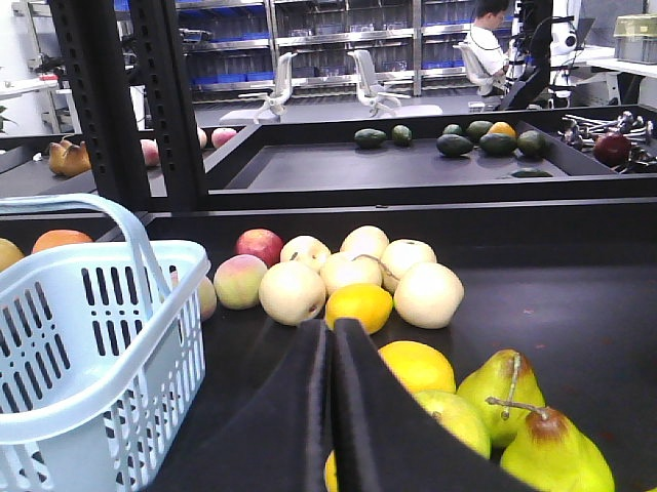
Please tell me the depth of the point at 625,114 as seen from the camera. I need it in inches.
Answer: approx. 57.2 in
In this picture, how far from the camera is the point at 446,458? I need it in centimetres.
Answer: approx. 6.5 cm
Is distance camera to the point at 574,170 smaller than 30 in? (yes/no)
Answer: no
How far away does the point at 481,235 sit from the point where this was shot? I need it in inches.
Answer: approx. 33.1 in
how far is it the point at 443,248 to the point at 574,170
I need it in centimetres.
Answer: approx. 50.0 cm
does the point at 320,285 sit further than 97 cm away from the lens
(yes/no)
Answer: no
